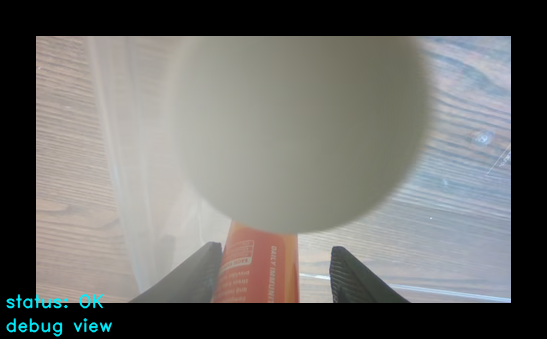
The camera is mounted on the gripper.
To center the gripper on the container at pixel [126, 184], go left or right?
left
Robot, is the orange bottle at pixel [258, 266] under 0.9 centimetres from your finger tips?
Nope.
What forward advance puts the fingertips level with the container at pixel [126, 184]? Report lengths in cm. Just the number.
7.8
